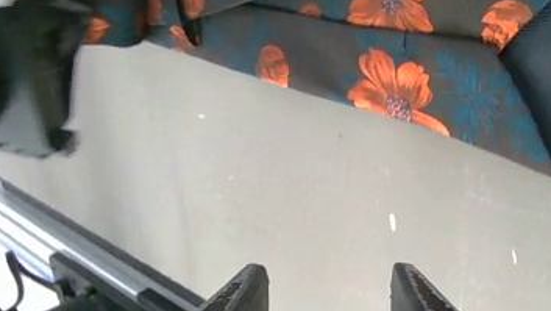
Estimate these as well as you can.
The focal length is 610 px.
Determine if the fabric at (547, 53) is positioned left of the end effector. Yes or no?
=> No
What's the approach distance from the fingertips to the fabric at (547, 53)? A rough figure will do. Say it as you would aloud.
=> Nine centimetres
